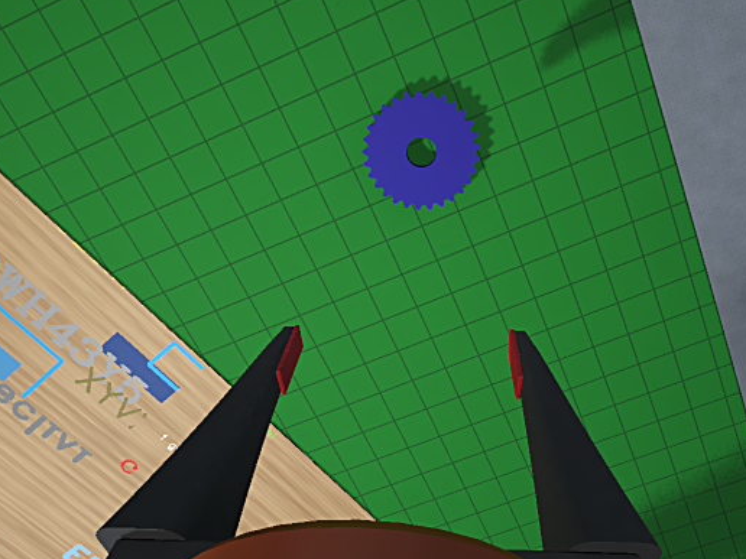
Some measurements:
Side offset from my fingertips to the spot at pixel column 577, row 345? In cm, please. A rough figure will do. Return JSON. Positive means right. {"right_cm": 9}
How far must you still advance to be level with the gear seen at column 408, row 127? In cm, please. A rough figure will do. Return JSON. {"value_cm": 12}
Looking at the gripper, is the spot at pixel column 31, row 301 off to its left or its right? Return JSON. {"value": "left"}
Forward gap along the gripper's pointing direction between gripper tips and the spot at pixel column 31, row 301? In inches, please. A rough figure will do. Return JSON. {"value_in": 4}
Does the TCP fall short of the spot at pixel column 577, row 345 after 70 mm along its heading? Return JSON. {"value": true}
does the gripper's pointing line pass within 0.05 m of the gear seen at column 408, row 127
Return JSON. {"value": true}
